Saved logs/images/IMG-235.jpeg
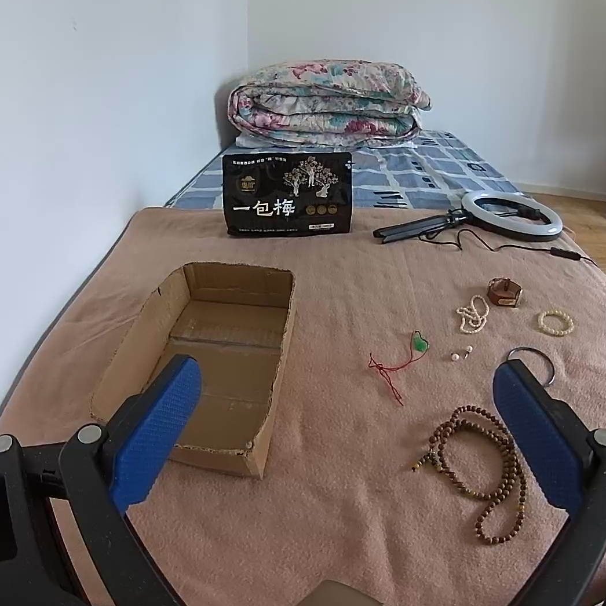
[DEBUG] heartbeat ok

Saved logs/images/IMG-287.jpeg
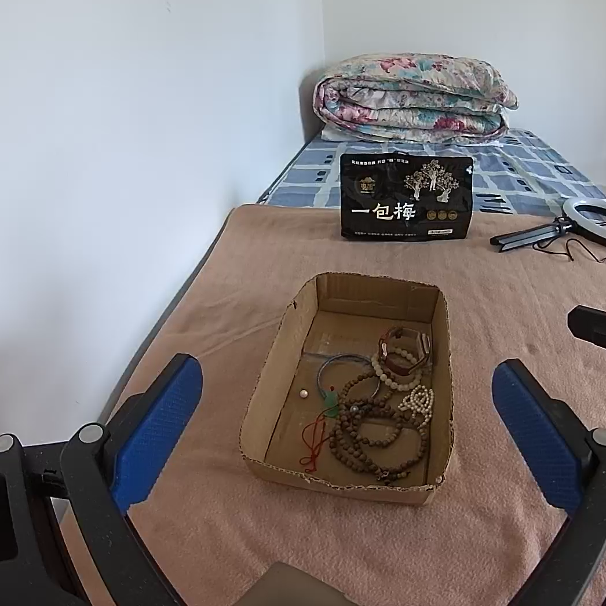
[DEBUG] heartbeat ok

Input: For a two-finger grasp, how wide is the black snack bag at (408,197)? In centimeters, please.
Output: 15.5
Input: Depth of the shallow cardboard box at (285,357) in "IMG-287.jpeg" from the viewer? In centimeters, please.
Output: 37.5
